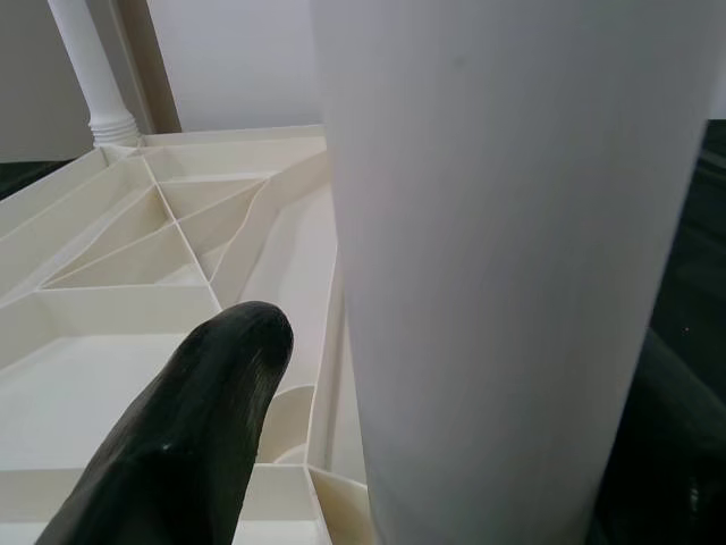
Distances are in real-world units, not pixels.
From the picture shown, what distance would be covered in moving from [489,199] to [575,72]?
0.014 meters

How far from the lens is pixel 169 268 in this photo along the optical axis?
0.314m

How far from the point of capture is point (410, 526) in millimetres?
69

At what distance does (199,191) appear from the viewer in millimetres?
406

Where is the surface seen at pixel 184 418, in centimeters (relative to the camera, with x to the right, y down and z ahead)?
(-2.3, 2.0, 6.0)

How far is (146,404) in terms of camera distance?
62mm

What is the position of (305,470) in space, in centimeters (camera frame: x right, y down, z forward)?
(-1.6, 5.9, 13.3)

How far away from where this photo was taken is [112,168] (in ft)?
1.495

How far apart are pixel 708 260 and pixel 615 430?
0.286 meters

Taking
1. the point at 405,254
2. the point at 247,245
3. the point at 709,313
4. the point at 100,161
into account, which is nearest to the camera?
the point at 405,254

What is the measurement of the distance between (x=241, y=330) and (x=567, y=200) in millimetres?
57

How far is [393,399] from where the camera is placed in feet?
0.200

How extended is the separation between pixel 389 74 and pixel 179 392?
5.0 cm

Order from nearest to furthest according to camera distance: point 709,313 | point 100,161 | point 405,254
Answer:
point 405,254, point 709,313, point 100,161

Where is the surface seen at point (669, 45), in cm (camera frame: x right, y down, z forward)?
(2.8, -2.0, 4.1)

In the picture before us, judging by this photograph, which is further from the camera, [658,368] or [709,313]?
[709,313]

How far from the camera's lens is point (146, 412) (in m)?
0.061

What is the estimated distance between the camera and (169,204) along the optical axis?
387 millimetres

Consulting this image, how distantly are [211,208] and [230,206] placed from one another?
17mm

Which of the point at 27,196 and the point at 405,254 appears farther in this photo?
the point at 27,196

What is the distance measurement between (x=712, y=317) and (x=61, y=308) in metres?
0.363

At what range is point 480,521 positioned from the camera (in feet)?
0.205

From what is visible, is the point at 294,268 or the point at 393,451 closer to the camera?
the point at 393,451
